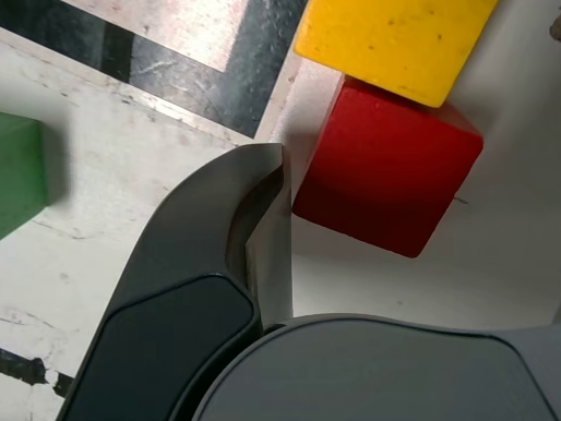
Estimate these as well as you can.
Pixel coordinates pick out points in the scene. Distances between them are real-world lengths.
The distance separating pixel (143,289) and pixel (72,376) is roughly 19.9 cm.
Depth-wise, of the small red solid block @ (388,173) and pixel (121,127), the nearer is the small red solid block @ (388,173).
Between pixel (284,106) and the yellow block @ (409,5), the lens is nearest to the yellow block @ (409,5).
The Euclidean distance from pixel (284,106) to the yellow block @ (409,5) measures 6.0 cm.
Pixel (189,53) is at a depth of 14.6 cm.
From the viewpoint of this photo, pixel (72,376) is 23.3 cm away.
